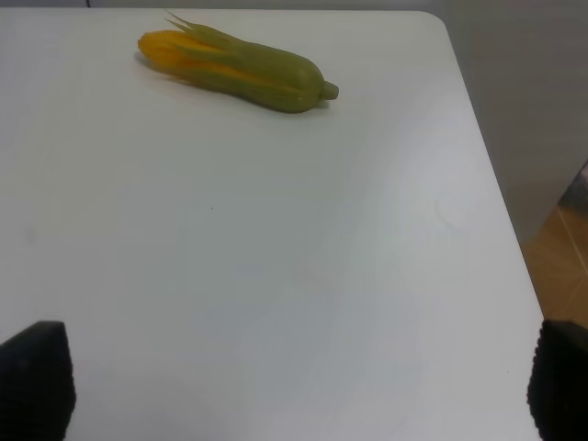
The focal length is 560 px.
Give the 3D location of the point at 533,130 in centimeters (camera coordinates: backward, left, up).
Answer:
(-90.6, -38.0, 14.5)

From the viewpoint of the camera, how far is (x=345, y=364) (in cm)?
36.6

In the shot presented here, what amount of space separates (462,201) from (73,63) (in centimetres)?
39.8

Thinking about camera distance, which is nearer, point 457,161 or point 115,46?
point 457,161

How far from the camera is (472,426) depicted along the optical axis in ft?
1.125

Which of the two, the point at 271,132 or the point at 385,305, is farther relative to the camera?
the point at 271,132

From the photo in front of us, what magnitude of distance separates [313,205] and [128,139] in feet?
0.586

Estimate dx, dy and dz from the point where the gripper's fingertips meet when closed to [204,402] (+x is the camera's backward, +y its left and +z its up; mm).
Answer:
(-228, 59, -82)

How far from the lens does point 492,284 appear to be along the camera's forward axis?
408 mm

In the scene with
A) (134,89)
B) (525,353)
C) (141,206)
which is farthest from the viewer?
(134,89)

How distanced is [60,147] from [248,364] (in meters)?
0.264

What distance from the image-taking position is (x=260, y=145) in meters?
0.496

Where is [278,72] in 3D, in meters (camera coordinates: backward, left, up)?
(-0.509, 0.016, 0.135)

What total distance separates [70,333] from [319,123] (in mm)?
276

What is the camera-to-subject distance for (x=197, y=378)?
358 millimetres

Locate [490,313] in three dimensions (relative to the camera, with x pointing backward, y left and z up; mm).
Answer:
(-392, -135, -64)

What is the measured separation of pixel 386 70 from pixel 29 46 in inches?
14.41

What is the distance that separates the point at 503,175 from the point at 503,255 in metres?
0.628

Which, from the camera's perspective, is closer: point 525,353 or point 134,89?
point 525,353

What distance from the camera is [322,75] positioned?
564 millimetres

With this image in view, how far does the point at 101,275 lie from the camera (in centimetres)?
40.5

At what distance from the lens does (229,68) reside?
523mm

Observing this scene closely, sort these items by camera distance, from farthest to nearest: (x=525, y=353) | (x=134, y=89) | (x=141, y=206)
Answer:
(x=134, y=89), (x=141, y=206), (x=525, y=353)

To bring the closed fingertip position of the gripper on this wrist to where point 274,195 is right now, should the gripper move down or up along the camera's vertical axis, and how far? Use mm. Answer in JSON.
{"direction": "up", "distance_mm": 51}

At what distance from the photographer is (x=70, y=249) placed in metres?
0.419

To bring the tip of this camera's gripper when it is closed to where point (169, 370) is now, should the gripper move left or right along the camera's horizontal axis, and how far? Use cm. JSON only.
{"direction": "left", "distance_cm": 8.3}

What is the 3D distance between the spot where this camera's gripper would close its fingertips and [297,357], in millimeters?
255
